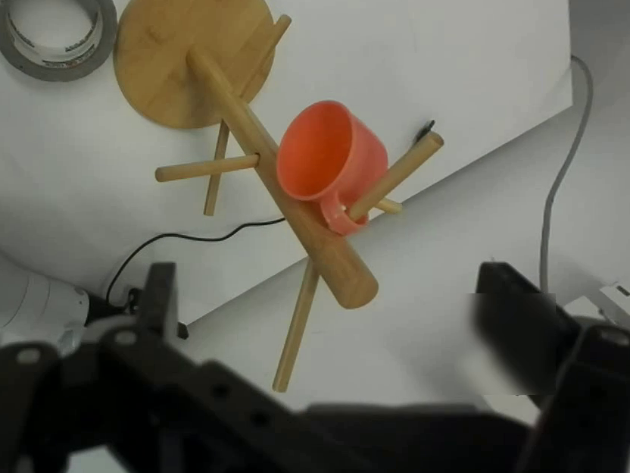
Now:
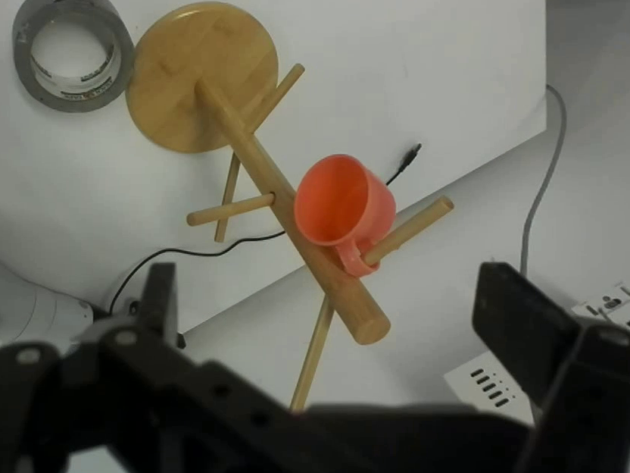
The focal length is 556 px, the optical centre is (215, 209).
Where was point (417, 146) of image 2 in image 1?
[430, 123]
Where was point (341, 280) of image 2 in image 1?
[325, 239]
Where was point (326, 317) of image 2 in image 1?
[311, 281]
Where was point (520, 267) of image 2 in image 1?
[537, 251]
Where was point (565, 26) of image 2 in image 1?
[591, 1]
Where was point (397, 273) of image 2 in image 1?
[410, 258]
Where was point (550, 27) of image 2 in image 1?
[575, 3]
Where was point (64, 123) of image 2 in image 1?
[51, 97]
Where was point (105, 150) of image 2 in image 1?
[95, 126]
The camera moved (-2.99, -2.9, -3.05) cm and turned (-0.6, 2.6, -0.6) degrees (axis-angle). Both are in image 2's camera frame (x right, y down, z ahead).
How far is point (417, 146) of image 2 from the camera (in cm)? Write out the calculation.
In image 1: (430, 123)
Lens distortion: small
With the camera's turn undone = (430, 123) rotated by (0.6, -2.6, 0.6) degrees = (403, 121)
Disparity in y = 121 - 146 = -25 px
Pixels from centre = 121 - 209 = -88 px
Depth = (focal length × move down - pixels from centre × move ahead) / disparity = (556 × (-2.9) - (-88) × (-3.05)) / (-25) = (-1612.4 - 268.4) / (-25) = -1880.8 / (-25) = 75.2 cm
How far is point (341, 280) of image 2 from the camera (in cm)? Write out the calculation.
In image 1: (325, 239)
Lens distortion: small
With the camera's turn undone = (325, 239) rotated by (0.6, -2.6, 0.6) degrees = (299, 234)
Disparity in y = 234 - 280 = -46 px
Pixels from centre = 234 - 209 = 25 px
Depth = (focal length × move down - pixels from centre × move ahead) / disparity = (556 × (-2.9) - 25 × (-3.05)) / (-46) = (-1612.4 - (-76.25)) / (-46) = -1536.15 / (-46) = 33.4 cm
